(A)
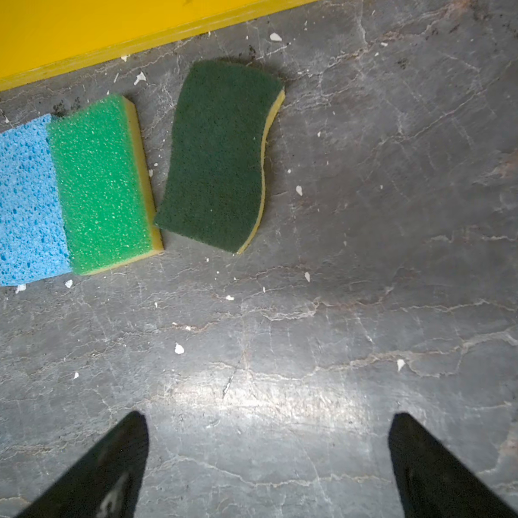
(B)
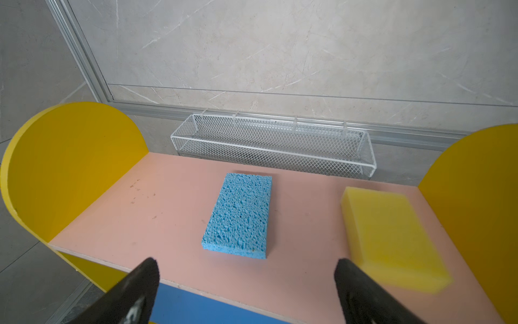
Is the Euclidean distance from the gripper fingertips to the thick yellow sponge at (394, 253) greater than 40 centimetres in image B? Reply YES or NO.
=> NO.
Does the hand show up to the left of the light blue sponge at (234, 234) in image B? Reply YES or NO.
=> NO.
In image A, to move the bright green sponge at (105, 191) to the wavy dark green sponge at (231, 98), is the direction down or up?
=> Up.
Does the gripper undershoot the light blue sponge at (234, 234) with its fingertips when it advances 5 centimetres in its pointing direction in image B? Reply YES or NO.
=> YES.
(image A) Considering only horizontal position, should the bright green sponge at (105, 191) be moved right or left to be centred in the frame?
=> Right.
